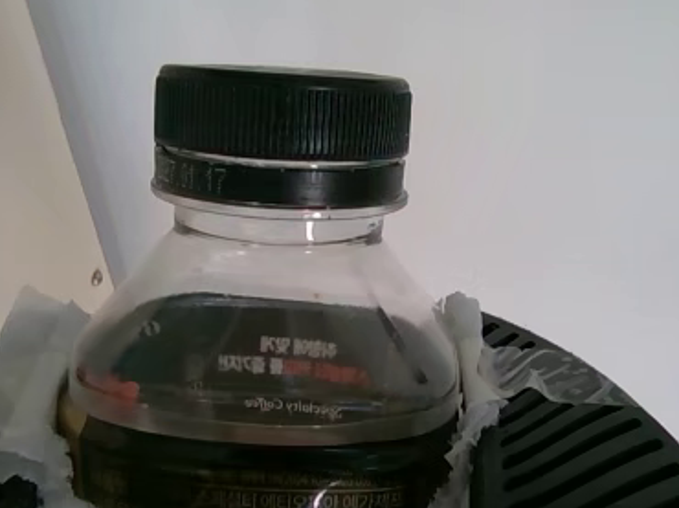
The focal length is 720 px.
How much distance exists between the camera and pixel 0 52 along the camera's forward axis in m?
0.422

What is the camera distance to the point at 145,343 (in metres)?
0.095

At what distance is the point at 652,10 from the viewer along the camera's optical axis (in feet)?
1.261

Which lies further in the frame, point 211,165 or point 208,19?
point 208,19

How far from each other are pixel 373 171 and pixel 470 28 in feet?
1.129

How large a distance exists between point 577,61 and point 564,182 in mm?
86

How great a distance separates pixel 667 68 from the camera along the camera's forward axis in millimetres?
404

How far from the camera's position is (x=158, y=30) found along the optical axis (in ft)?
1.558

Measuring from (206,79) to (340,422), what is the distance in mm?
47

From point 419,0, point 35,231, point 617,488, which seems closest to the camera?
point 617,488

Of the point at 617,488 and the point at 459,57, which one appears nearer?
the point at 617,488

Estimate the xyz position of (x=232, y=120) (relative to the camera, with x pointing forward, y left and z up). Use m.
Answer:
(0.094, 0.014, 0.017)

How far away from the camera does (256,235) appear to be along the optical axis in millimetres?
101

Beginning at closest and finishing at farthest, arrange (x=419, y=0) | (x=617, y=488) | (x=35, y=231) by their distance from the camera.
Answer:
1. (x=617, y=488)
2. (x=419, y=0)
3. (x=35, y=231)

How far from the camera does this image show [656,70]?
0.406 metres

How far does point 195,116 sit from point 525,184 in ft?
1.356

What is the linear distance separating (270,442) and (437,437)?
0.024m

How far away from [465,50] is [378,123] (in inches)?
13.77

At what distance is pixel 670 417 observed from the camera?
0.610 m

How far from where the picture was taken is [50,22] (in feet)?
1.601

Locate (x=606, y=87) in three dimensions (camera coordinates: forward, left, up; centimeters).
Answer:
(42.1, -15.1, 9.4)

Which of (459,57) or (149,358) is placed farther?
(459,57)

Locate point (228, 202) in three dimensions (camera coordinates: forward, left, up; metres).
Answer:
(0.097, 0.015, 0.007)
